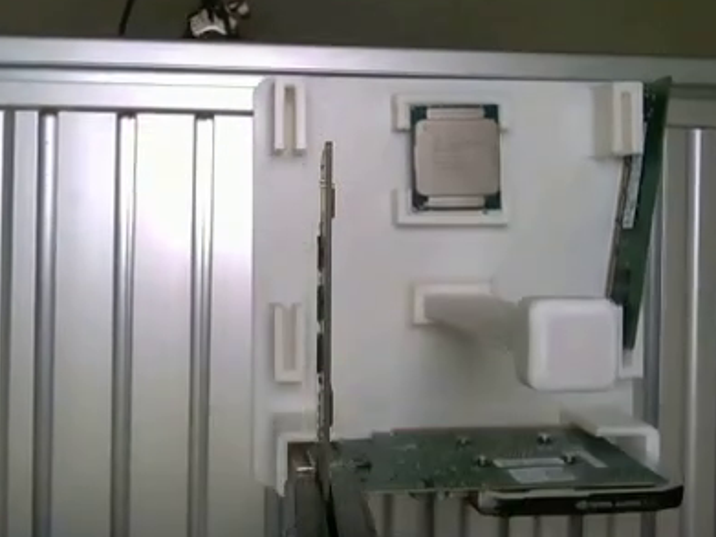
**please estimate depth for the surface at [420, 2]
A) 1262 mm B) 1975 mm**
A

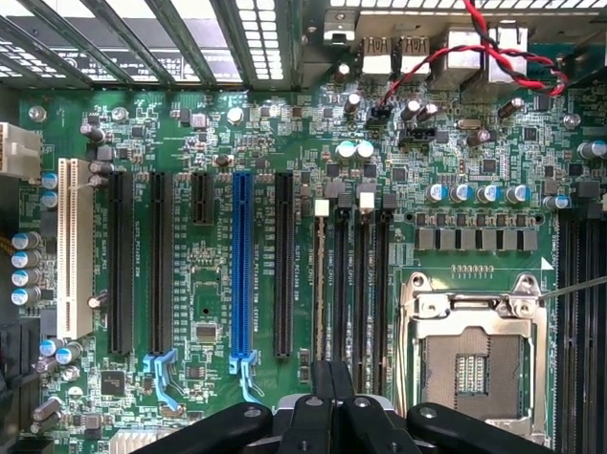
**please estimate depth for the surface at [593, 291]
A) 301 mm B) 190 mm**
B

